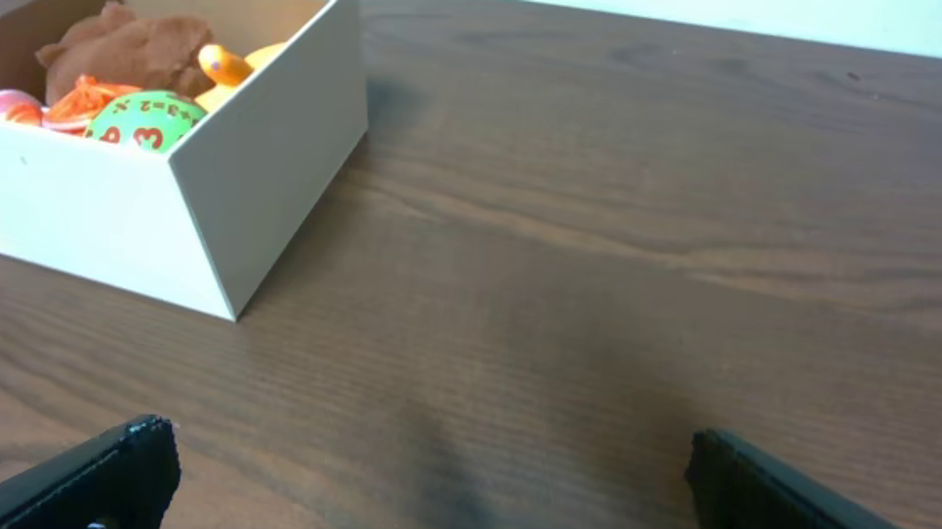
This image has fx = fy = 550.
the yellow toy located at (224, 66) side relative to gripper (left/right) ... left
the green number ball left or right of hand ... left
gripper translation to the brown plush toy located at (117, 48) ... left: 17.4 cm, up: 5.6 cm, forward: 25.0 cm
the green number ball ahead of fingertips along the approach axis ... 16.3 cm
depth of the yellow toy located at (224, 66) ... 28.4 cm
